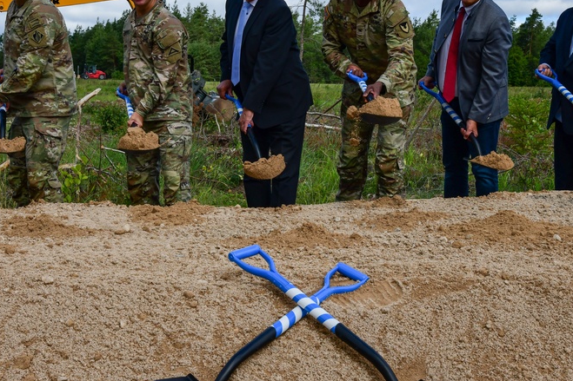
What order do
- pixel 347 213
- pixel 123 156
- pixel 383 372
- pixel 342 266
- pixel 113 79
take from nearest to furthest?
pixel 383 372 < pixel 342 266 < pixel 347 213 < pixel 123 156 < pixel 113 79

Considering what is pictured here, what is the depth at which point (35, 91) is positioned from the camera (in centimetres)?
447

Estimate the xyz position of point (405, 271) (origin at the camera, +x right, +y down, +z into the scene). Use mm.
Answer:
(528, 358, 3163)

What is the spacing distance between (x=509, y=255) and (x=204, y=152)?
4110mm

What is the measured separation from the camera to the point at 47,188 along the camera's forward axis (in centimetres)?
455

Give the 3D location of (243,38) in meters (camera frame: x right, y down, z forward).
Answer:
(-0.27, -0.96, 4.43)

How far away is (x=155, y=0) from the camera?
447 cm

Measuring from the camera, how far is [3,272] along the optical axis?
3.07m

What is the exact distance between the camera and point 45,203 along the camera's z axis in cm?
433

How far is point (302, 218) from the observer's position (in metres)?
4.04

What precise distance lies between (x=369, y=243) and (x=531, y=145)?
4.19 metres

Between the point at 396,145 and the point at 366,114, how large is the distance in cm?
40

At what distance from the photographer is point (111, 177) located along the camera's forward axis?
623 cm

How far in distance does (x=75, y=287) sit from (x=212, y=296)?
57 centimetres

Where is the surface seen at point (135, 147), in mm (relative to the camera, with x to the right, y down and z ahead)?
(-896, -258, 4158)

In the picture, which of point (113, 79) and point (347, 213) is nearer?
point (347, 213)

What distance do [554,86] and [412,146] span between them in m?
3.10

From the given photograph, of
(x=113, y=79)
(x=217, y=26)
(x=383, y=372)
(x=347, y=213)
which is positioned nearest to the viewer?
(x=383, y=372)

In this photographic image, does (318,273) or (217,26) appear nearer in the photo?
(318,273)

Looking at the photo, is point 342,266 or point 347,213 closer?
point 342,266

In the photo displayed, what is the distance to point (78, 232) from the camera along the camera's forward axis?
3777 mm

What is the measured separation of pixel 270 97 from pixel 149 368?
228 centimetres

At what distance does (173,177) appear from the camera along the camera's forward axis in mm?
4518
